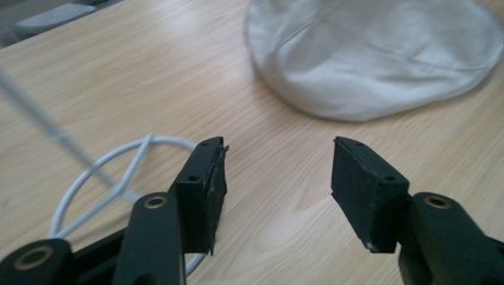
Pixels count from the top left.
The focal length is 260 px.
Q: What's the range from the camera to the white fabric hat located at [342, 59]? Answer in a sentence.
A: Along the camera's viewing axis, the white fabric hat located at [342, 59] is 24.0cm out.
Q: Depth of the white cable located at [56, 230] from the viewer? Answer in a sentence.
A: Judging by eye, the white cable located at [56, 230] is 19.8cm from the camera.
